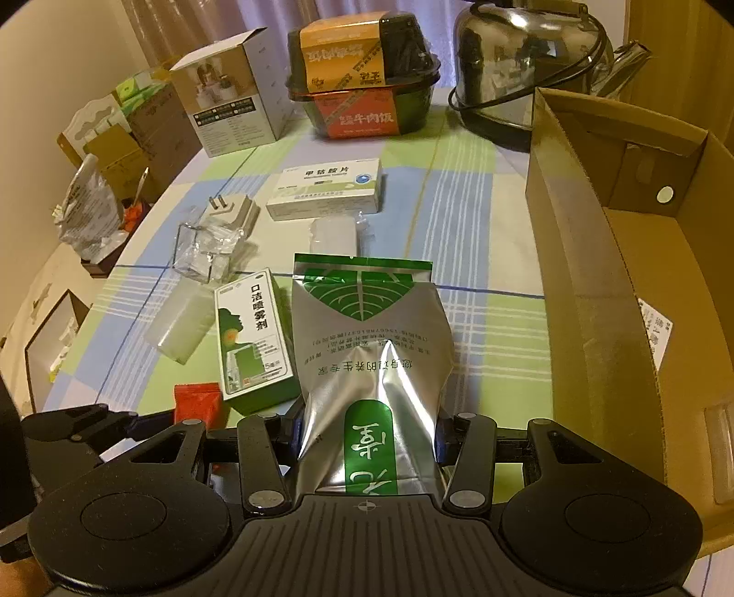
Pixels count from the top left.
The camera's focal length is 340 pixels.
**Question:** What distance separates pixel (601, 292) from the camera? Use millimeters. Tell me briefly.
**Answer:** About 137mm from the camera.

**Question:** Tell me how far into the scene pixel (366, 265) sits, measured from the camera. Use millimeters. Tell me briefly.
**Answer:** Approximately 165mm.

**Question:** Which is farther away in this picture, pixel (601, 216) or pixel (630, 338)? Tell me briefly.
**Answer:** Pixel (601, 216) is farther.

